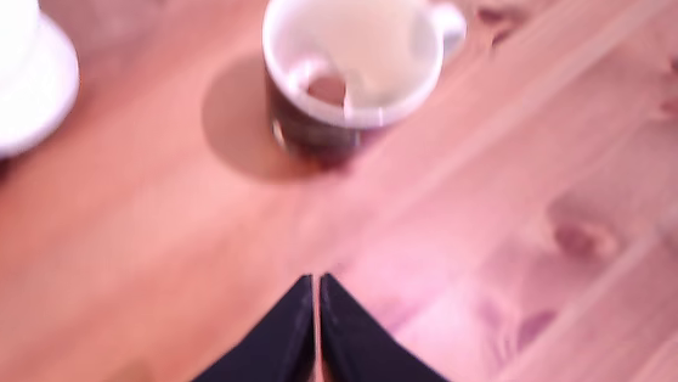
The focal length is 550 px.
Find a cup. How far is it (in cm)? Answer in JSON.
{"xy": [357, 44], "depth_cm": 29.0}
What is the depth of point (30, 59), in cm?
25.7
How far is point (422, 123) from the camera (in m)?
0.32
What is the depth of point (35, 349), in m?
0.26
